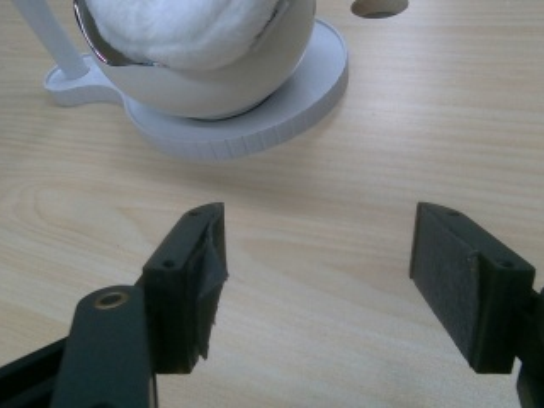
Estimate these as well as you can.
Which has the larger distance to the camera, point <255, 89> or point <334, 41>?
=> point <334, 41>
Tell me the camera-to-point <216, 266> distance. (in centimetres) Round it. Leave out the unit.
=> 9
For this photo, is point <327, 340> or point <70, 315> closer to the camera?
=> point <327, 340>
